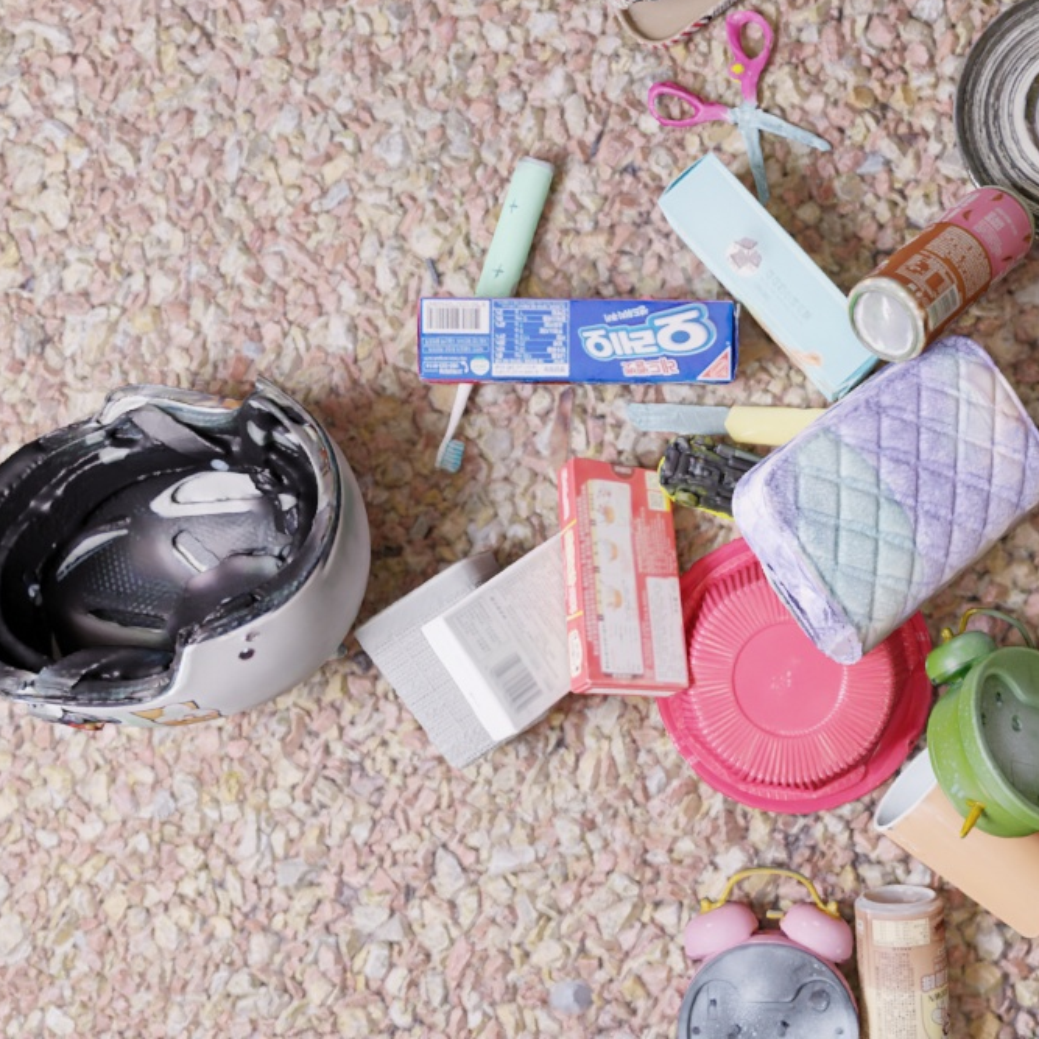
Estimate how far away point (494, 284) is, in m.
0.965
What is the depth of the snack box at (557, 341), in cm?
94.2
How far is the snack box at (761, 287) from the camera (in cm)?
94.1
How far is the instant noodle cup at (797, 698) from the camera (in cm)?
94.1
